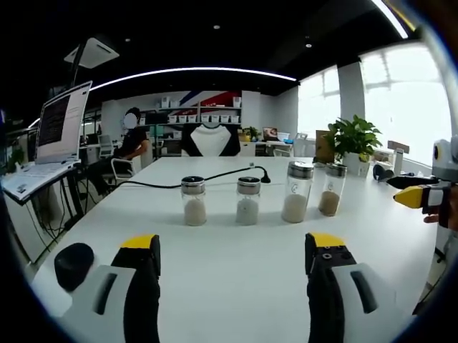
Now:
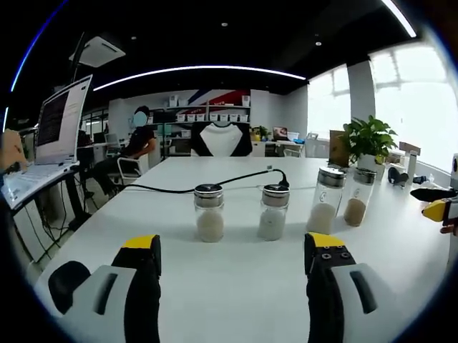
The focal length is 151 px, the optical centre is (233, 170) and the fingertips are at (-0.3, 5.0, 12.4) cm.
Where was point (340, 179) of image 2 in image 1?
[308, 171]
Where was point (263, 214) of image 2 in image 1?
[240, 202]
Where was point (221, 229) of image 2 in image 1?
[204, 215]
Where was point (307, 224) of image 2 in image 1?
[282, 213]
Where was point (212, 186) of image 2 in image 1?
[196, 177]
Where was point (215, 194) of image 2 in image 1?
[198, 183]
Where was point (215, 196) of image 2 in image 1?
[197, 185]
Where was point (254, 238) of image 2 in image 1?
[233, 223]
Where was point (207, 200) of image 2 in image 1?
[192, 188]
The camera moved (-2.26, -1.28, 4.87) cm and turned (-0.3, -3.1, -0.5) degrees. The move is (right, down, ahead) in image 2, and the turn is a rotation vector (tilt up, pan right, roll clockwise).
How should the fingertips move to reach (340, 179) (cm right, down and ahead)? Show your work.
Match in image 1: (308, 171)
Lens distortion: too large to triangulate
Depth by eye: about 20.9 cm
Right of the camera: about 18.3 cm
Down from the camera: about 1.4 cm
From the fingertips = (right, down, depth) - fingertips = (18.3, 1.4, 20.9) - (-0.3, 5.0, 12.4) = (18.6, -3.6, 8.5) cm
Would closing now pinch that exact spot? no
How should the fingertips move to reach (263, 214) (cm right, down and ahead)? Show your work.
Match in image 1: (240, 202)
Lens distortion: too large to triangulate
Depth by eye: about 23.5 cm
Right of the camera: about 4.9 cm
Down from the camera: about 7.1 cm
From the fingertips = (right, down, depth) - fingertips = (4.9, 7.1, 23.5) - (-0.3, 5.0, 12.4) = (5.2, 2.1, 11.1) cm
Would closing now pinch that exact spot? no
